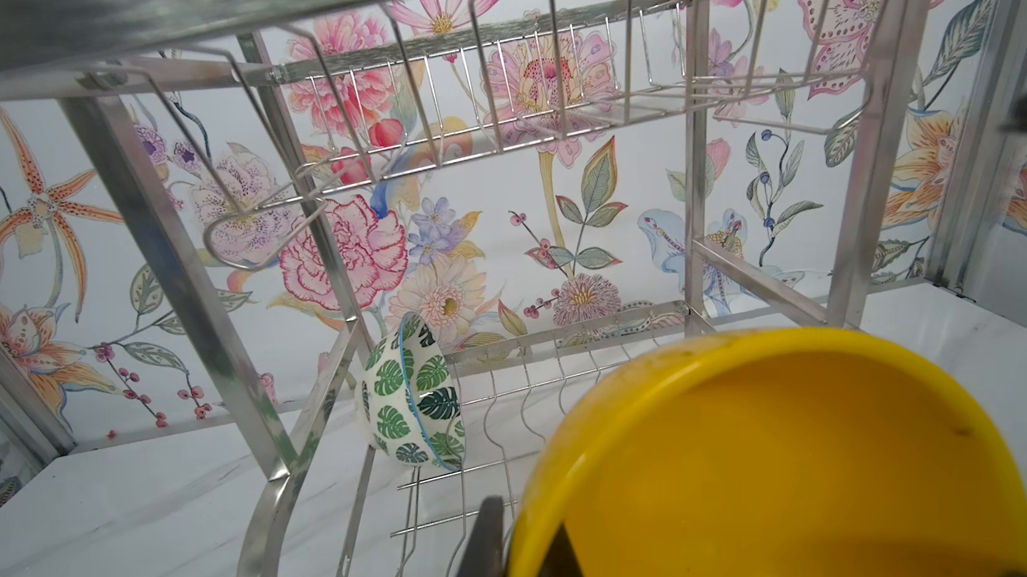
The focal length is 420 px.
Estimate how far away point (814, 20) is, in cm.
44.0
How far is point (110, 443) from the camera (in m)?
0.567
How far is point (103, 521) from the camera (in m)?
0.413
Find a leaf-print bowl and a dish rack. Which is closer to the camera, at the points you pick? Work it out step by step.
Leaf-print bowl: pixel (407, 399), depth ≈ 27.1 cm
Dish rack: pixel (53, 38), depth ≈ 7.6 cm
Compare the depths: 7.6 < 27.1
Answer: dish rack
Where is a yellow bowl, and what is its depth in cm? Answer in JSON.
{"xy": [780, 484], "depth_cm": 11.6}
